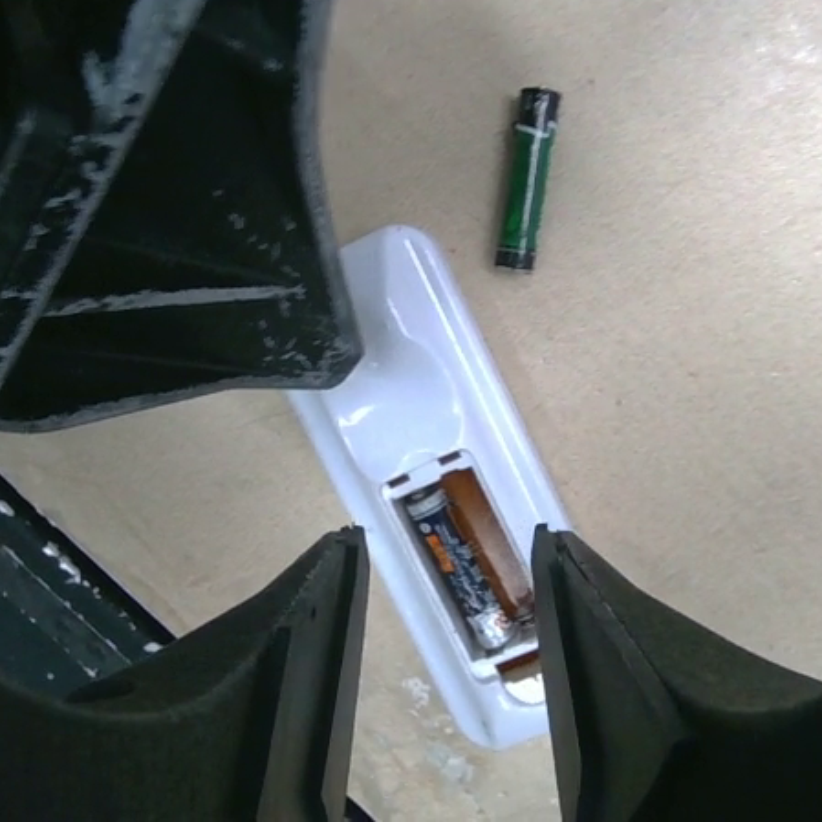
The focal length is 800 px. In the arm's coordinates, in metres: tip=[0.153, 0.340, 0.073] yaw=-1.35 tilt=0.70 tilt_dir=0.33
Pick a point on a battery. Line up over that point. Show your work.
Battery: pixel (535, 125)
Where the gripper would land: (470, 481)
Error right in the picture ≈ 0.015 m
Error up in the picture ≈ 0.084 m
Picture right, in the arm's axes = (cos(yaw), sin(yaw)) = (cos(-1.35), sin(-1.35)) = (0.219, -0.976)
Picture up, in the arm's axes = (-sin(yaw), cos(yaw)) = (0.976, 0.219)
Move = error right × picture right + error up × picture up = 0.015 × (0.219, -0.976) + 0.084 × (0.976, 0.219) = (0.085, 0.004) m
Goal = tip + move = (0.153, 0.340) + (0.085, 0.004) = (0.238, 0.344) m
Distance to move = √(0.085² + 0.004²) = 0.085 m
Lined up already (within 0.02 m)? 0.085 ≥ 0.02, so no
